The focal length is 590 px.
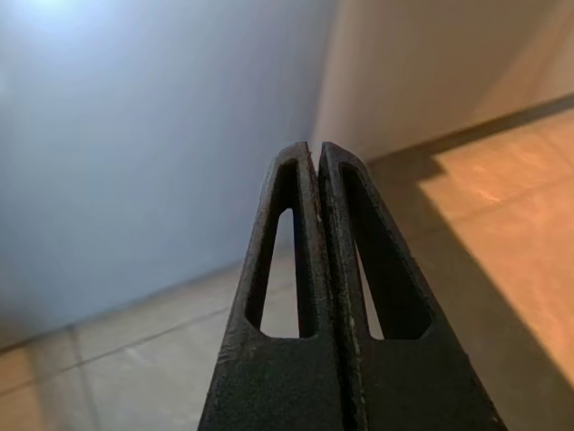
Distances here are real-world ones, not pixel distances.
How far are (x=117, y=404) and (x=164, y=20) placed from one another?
685 millimetres

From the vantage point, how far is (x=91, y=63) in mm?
650

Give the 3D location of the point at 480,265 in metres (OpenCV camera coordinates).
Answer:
(0.401, 0.103, 1.244)

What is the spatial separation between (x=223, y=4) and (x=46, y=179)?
32.7 cm

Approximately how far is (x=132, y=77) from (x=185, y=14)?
101mm

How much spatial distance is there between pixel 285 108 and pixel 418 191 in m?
0.57

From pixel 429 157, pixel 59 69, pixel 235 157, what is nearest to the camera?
pixel 59 69

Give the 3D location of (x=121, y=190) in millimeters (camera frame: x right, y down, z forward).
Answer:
(-244, -38, 842)

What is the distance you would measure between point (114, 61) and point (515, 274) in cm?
93.8

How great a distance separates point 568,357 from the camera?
3.750 ft

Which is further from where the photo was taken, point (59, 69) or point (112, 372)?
point (112, 372)

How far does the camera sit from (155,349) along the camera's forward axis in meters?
1.08

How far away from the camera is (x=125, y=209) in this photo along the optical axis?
88.0cm

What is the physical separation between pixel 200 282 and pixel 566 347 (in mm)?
720

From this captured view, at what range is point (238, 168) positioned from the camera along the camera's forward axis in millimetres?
929

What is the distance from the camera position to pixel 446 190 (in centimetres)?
135.1

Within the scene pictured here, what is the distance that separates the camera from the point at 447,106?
3.997 ft

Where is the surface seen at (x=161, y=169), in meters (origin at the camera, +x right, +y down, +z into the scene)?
(-0.185, -0.069, 0.848)

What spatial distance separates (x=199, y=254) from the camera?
107.7 cm

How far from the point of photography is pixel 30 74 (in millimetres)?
625

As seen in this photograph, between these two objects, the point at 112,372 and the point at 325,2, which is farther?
the point at 112,372

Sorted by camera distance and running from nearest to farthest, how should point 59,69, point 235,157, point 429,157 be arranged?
point 59,69 < point 235,157 < point 429,157

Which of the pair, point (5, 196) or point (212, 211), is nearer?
point (5, 196)
